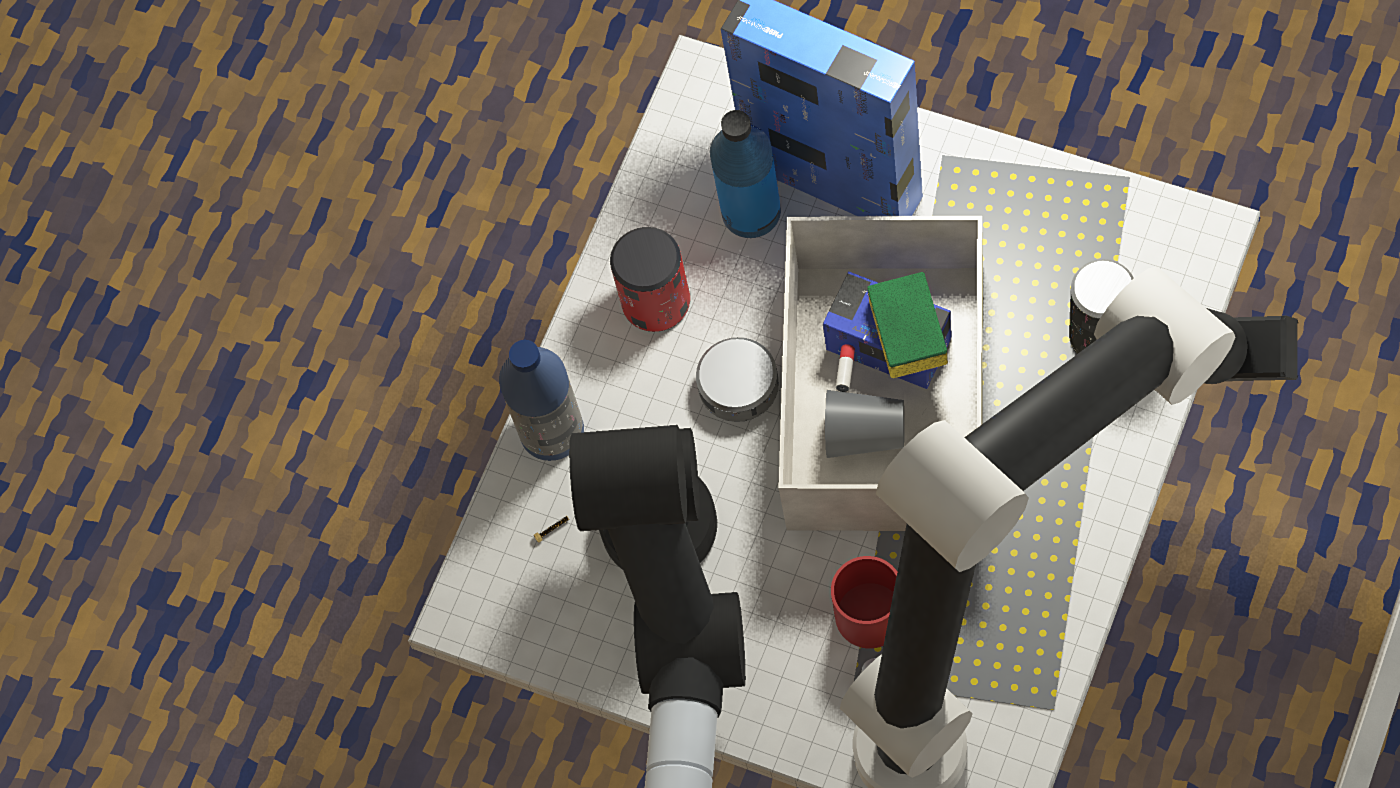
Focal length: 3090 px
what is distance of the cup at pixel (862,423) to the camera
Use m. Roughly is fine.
The cup at pixel (862,423) appears at a camera distance of 3.1 m.
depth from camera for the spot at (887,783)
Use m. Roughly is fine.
In camera coordinates, the spot at (887,783) has a depth of 3.0 m.
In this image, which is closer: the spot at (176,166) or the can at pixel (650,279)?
Between the spot at (176,166) and the can at pixel (650,279), the one more in the foreground is the can at pixel (650,279).
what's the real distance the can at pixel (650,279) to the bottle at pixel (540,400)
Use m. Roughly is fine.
The direct distance between the can at pixel (650,279) and the bottle at pixel (540,400) works out to 0.2 m.
